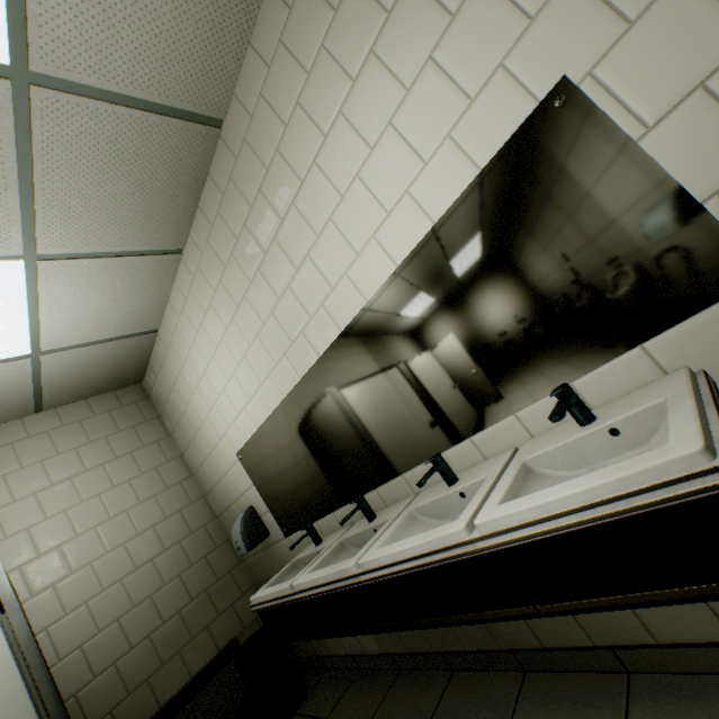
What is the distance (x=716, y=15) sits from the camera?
0.89 meters

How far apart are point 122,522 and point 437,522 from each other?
3062 millimetres

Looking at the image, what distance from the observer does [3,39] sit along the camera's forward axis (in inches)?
51.9

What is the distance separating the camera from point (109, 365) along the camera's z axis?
3.36 metres

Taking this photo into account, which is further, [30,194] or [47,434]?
[47,434]

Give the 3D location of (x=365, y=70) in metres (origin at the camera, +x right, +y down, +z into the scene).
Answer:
(0.02, -1.19, 1.48)

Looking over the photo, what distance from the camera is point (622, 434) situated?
1075mm

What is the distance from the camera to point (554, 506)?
89cm

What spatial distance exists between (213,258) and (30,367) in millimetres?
1716

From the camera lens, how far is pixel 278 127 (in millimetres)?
1846

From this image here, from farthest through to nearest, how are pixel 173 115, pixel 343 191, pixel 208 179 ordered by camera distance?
pixel 208 179
pixel 173 115
pixel 343 191

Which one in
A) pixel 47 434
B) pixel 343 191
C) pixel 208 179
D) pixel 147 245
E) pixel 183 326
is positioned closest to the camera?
pixel 343 191

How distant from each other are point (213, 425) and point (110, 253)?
5.17 feet

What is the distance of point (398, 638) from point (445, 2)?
3273 mm

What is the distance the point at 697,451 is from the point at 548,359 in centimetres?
68

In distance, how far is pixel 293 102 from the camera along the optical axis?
1.75 m

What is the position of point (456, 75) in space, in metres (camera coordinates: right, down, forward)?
(0.34, -1.01, 1.28)

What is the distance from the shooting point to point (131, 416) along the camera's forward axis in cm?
376

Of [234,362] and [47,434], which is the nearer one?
[234,362]

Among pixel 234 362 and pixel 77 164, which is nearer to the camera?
pixel 77 164

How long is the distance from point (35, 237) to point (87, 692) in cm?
314

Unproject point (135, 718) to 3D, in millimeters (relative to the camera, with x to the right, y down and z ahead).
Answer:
(-1650, 2646, 2657)

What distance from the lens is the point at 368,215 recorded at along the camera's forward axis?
1.66 m
